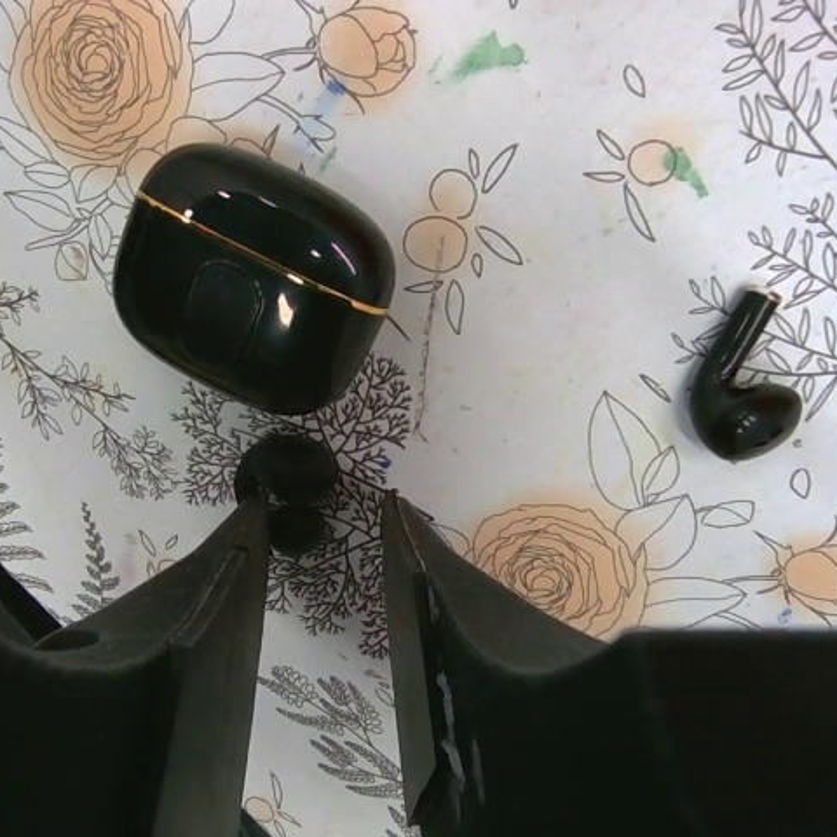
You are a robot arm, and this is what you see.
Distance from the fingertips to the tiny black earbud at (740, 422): 0.082 m.
